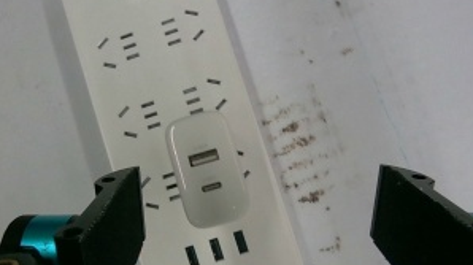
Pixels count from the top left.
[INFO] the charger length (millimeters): 63
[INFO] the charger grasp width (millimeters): 34
